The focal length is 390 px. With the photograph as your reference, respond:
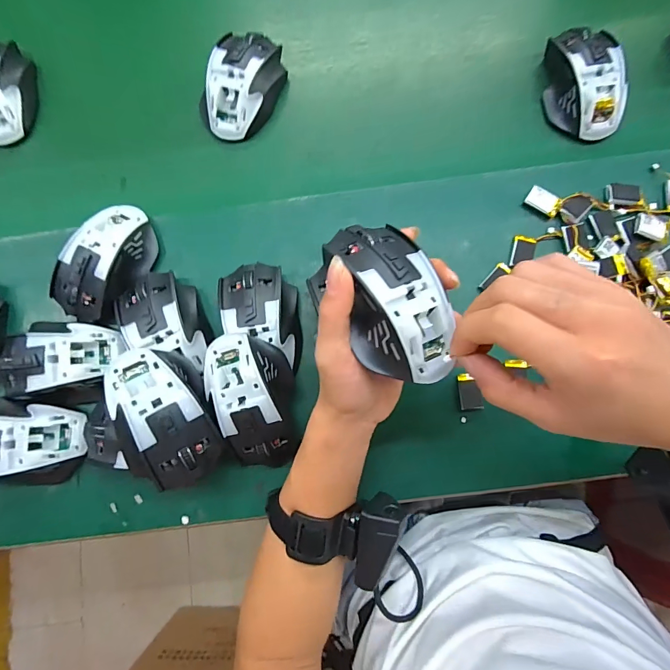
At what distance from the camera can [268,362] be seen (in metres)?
0.33

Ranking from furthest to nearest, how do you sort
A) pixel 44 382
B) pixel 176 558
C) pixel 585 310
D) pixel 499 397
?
pixel 176 558 > pixel 44 382 > pixel 499 397 > pixel 585 310

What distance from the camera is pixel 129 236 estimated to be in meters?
0.37

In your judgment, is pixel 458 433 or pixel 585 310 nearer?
pixel 585 310

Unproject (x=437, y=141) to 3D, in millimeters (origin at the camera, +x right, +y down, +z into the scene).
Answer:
(108, -204, 412)

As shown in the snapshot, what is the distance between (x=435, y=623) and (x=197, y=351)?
1.009ft

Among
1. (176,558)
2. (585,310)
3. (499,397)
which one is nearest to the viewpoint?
(585,310)

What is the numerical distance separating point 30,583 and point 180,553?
0.43 m

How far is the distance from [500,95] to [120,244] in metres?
0.41

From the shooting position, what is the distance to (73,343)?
0.36m

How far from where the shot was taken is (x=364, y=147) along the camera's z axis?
16.11 inches

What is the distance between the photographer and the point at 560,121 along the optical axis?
0.40 meters

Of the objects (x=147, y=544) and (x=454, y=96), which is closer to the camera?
(x=454, y=96)

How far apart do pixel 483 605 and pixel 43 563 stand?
1.30 metres

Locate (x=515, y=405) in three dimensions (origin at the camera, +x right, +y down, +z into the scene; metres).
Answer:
(0.098, 0.038, 0.211)

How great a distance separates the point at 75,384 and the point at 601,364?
39.7 centimetres

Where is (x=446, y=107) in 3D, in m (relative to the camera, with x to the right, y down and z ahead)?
(0.119, -0.244, 0.419)

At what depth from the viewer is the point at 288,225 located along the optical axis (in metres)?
0.39

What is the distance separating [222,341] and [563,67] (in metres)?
0.43

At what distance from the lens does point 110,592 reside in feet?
3.56

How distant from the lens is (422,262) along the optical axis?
251 millimetres

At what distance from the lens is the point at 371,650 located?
1.202 ft

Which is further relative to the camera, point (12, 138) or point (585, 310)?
point (12, 138)
